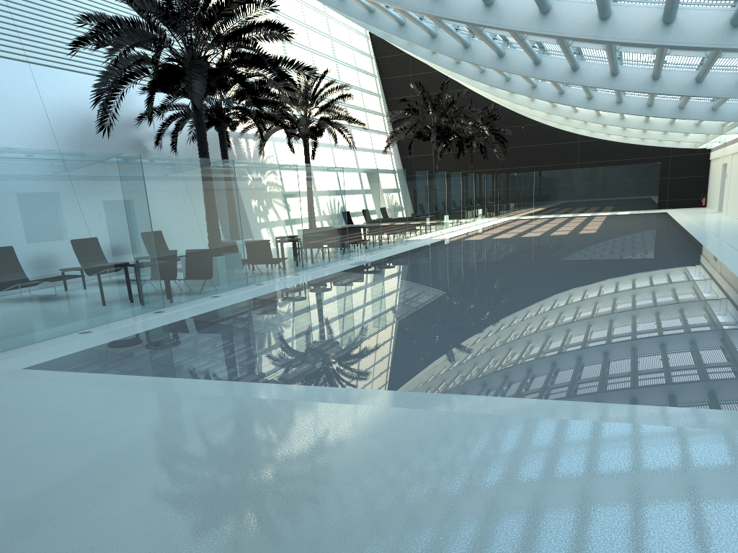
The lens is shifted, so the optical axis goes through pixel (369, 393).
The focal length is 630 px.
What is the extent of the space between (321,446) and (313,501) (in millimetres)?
876

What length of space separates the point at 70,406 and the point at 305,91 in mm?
22415

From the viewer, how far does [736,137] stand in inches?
1063

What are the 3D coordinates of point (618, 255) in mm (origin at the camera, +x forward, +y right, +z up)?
(15623, 6209, 3418)

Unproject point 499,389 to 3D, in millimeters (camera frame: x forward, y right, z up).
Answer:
(5740, 1195, 31)

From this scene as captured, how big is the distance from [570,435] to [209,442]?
2.67 metres

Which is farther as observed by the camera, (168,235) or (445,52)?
(445,52)

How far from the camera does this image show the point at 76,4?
18519mm

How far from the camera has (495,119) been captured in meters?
36.2

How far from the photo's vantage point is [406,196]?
77.2 ft

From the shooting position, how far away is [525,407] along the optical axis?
5204mm

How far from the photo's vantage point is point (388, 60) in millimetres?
40947

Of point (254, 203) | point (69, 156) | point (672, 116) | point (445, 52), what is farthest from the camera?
point (672, 116)

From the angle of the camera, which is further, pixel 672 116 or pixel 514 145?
pixel 514 145

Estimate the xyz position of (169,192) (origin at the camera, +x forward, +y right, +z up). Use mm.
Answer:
(11451, -3645, 3661)

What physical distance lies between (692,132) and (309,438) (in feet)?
88.4

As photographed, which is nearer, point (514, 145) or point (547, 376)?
point (547, 376)

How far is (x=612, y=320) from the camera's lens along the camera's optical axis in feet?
27.4

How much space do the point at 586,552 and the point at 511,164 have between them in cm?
4088

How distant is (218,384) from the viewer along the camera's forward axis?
21.2ft

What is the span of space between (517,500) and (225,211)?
1114 centimetres

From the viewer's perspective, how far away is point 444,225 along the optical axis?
28.5m

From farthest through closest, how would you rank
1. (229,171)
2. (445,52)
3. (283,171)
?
(445,52) > (283,171) > (229,171)
